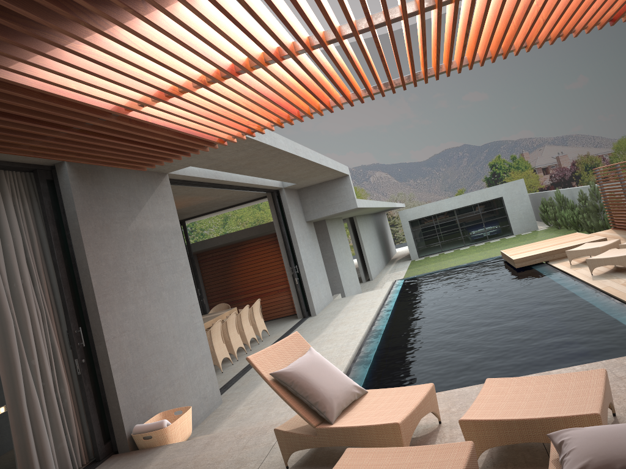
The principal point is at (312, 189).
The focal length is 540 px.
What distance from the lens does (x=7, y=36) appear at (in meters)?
2.45

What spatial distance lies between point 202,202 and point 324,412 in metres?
8.89

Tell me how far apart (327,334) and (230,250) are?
877 centimetres

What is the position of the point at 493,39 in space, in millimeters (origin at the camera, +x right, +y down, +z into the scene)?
(1646, -1361, 4924)

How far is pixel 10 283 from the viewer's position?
499 centimetres

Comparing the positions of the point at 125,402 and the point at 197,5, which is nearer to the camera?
the point at 197,5

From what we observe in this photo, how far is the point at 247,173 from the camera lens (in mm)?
9692

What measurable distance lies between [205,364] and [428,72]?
4719 mm

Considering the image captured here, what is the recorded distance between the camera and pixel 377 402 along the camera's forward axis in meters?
3.97

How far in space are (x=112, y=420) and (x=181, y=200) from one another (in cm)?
602

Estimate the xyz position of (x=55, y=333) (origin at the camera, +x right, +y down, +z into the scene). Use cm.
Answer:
(-250, 141, 526)

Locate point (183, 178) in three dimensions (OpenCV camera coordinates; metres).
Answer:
(-2.02, -0.17, 8.38)

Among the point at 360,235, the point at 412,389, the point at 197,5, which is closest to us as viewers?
the point at 197,5

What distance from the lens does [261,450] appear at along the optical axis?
4.38m

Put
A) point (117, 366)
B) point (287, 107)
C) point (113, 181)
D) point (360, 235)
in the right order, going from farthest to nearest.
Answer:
point (360, 235)
point (113, 181)
point (117, 366)
point (287, 107)

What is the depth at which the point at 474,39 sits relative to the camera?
4521mm

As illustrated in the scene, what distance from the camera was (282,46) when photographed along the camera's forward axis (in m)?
3.42

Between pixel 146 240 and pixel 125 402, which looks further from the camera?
pixel 146 240

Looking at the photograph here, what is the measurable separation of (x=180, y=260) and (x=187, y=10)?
5007 millimetres

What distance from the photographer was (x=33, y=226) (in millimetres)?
5408

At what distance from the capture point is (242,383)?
322 inches

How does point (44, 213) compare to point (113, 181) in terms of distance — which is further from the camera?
point (113, 181)

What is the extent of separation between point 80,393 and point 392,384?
3.35 meters
